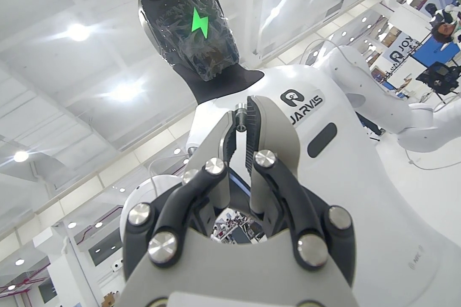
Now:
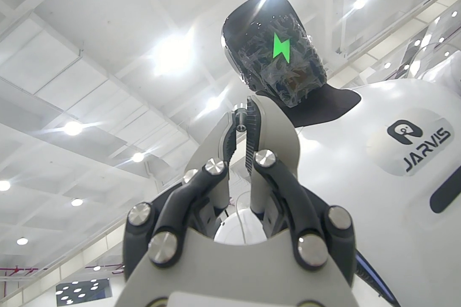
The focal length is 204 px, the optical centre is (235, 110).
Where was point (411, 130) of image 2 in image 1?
[296, 96]
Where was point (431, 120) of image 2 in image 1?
[310, 90]
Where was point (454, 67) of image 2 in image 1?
[332, 59]
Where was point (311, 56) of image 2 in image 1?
[226, 35]
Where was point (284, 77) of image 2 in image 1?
[201, 51]
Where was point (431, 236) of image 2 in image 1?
[309, 176]
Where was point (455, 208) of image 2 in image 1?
[324, 155]
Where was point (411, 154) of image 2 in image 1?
[295, 113]
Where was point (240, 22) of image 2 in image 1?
out of view
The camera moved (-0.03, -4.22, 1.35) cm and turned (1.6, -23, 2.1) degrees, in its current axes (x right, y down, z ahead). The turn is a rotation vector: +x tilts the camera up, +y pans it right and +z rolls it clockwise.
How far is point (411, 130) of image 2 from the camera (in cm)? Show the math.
Same point in image 1: (296, 96)
Lens distortion: small
Corrected for the turn = (296, 96) rotated by (-1.6, 23, -2.1) degrees = (403, 95)
Parallax in y = 95 - 130 = -35 px
Pixels from centre = 95 - 110 = -15 px
Depth = (focal length · move down - pixels from centre · move ahead) / parallax = (204 · (-4.22) - (-15) · 1.35) / (-35) = (-860.88 - (-20.25)) / (-35) = -840.63 / (-35) = 24.0 cm
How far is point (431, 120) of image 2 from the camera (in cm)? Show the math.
Same point in image 1: (310, 90)
Lens distortion: small
Corrected for the turn = (310, 90) rotated by (-1.6, 23, -2.1) degrees = (425, 86)
Parallax in y = 86 - 120 = -34 px
Pixels from centre = 86 - 110 = -24 px
Depth = (focal length · move down - pixels from centre · move ahead) / parallax = (204 · (-4.22) - (-24) · 1.35) / (-34) = (-860.88 - (-32.4)) / (-34) = -828.48 / (-34) = 24.4 cm
